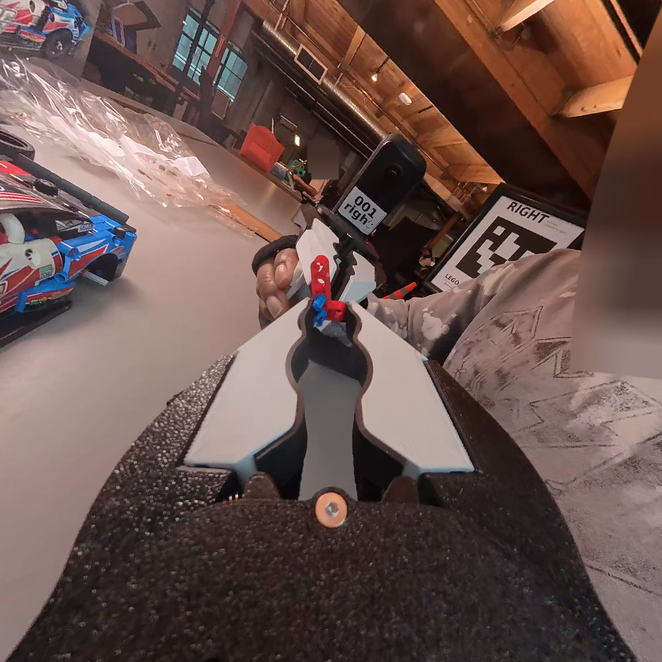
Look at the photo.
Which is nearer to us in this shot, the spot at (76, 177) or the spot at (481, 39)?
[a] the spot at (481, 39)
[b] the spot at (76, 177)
b
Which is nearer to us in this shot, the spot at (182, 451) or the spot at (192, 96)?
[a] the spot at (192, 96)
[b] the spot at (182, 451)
b
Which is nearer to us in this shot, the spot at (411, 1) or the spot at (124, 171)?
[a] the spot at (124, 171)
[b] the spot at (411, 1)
a
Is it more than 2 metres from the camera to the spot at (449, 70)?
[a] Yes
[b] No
a
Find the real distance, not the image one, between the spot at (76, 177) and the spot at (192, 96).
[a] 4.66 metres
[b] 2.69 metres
a
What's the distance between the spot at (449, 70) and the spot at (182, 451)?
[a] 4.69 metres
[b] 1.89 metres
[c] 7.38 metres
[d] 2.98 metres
a
